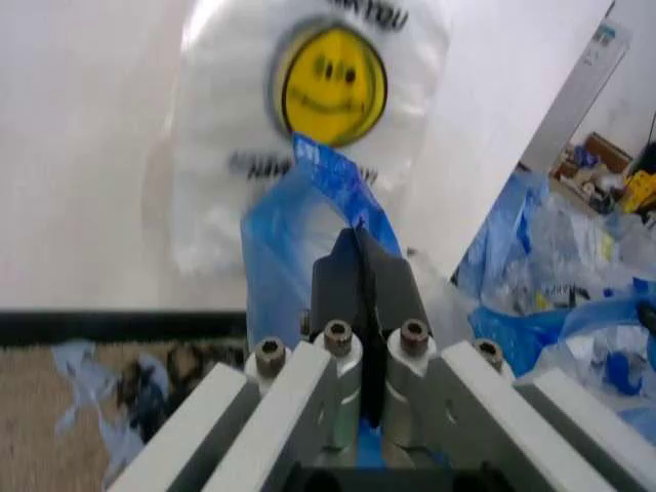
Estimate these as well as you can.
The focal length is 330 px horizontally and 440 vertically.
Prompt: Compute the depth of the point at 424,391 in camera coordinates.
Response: 8.0 cm

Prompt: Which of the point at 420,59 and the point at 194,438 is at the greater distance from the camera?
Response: The point at 420,59

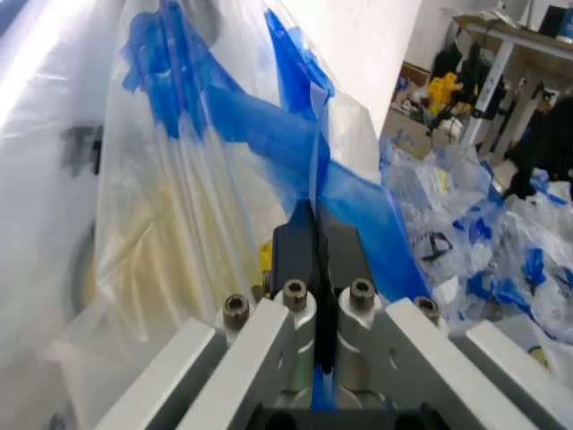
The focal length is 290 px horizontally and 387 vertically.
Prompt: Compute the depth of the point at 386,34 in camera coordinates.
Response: 49.2 cm

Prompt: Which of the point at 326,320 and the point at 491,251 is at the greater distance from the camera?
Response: The point at 491,251

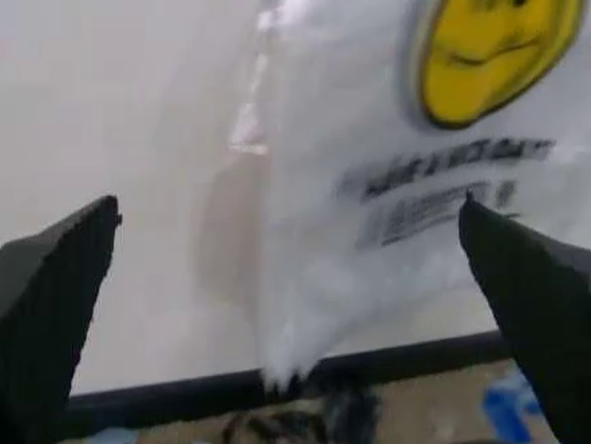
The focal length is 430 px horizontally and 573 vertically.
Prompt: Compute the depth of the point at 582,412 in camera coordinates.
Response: 9.1 cm

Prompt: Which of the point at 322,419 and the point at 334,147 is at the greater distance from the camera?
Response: The point at 322,419

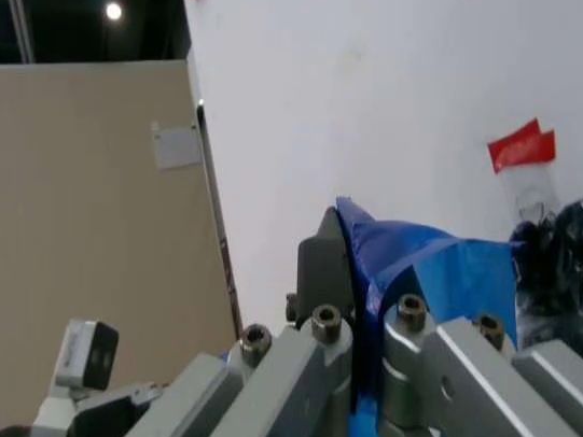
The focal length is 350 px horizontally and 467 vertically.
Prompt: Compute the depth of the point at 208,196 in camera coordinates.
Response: 227.4 cm

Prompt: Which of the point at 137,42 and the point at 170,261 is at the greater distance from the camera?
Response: The point at 137,42

